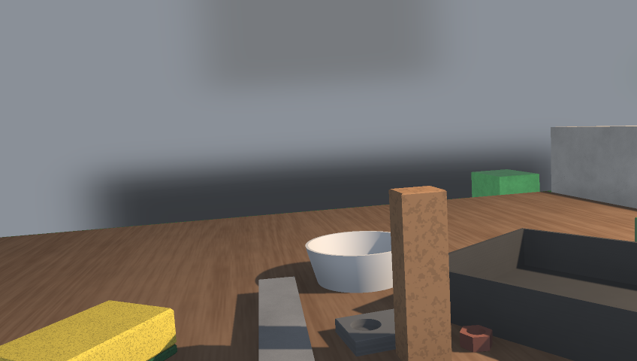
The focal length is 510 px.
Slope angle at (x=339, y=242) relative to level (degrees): 75
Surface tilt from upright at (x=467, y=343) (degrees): 0
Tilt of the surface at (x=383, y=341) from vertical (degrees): 1
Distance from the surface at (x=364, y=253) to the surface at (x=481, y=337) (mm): 223
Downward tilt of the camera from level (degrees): 6
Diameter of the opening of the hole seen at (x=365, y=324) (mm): 22
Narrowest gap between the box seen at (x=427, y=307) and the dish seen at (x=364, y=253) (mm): 116
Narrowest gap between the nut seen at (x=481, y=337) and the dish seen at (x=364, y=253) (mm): 115
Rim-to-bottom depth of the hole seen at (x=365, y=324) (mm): 6
